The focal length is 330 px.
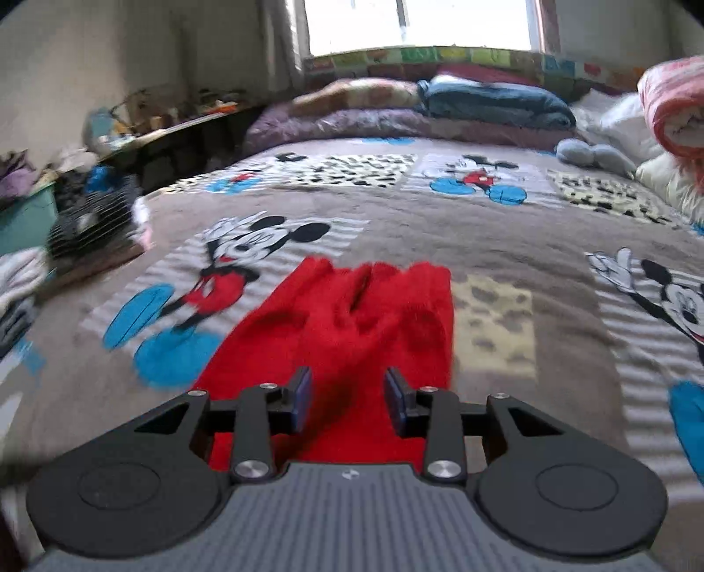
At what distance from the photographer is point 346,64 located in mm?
1352

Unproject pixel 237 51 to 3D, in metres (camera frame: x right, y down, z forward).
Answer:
(-0.664, -1.462, 1.473)

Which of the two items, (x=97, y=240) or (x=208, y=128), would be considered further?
(x=208, y=128)

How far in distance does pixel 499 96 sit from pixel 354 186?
2.495 feet

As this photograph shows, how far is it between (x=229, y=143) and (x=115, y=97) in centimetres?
86.5

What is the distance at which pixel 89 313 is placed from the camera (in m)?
0.35

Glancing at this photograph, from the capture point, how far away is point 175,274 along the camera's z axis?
409mm

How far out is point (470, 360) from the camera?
23.8cm

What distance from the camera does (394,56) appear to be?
1.26 metres

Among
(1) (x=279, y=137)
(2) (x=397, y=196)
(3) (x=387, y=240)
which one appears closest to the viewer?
(3) (x=387, y=240)

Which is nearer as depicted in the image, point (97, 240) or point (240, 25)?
point (97, 240)

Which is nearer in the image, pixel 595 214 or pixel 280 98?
pixel 595 214

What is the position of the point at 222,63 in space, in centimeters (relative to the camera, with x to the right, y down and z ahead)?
(-78.5, -145.5, 155.8)

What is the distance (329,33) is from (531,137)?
48.26 inches

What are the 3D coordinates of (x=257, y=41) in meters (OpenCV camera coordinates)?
(-0.516, -1.451, 1.393)

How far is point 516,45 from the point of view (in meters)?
1.08

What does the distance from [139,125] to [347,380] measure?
2.03 meters

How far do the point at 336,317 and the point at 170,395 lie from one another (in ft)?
0.51

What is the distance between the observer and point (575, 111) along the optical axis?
87.3 cm

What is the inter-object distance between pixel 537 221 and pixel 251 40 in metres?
1.89

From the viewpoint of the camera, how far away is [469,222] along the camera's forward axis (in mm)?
427

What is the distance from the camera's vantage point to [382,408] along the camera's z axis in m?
0.20

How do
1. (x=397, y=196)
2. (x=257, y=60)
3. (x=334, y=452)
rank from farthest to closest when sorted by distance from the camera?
(x=257, y=60), (x=397, y=196), (x=334, y=452)
